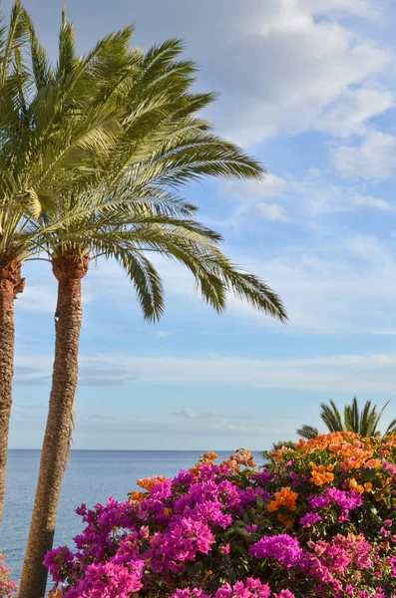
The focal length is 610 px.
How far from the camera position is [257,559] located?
4.75 meters

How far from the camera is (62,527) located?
32188 millimetres

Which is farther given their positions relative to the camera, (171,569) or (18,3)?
(18,3)

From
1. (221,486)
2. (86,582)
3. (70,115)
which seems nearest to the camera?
(86,582)

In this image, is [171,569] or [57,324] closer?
[171,569]

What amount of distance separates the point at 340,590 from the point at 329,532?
68 cm

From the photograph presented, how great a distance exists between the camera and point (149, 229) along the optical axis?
9.98 metres

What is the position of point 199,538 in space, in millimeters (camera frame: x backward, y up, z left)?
(-4488, -1756, -15)

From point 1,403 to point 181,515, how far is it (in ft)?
16.3

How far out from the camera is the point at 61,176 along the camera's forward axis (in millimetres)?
8805

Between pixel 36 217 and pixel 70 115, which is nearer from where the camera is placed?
pixel 36 217

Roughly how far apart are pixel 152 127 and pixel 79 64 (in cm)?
154

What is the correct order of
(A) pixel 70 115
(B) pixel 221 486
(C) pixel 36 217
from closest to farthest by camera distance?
(B) pixel 221 486 → (C) pixel 36 217 → (A) pixel 70 115

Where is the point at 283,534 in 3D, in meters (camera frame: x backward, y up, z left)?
(-4.61, -1.78, -0.65)

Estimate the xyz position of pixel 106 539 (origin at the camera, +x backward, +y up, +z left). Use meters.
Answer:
(-5.42, -2.13, 0.81)

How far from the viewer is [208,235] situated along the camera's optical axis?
10.7 m

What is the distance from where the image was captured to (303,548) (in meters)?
4.90

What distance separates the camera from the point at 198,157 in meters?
10.6

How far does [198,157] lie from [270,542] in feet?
24.2

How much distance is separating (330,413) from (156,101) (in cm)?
1450

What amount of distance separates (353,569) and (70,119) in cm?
677

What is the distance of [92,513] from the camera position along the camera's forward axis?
569 cm

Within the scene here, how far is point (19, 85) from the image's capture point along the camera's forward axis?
31.4 ft
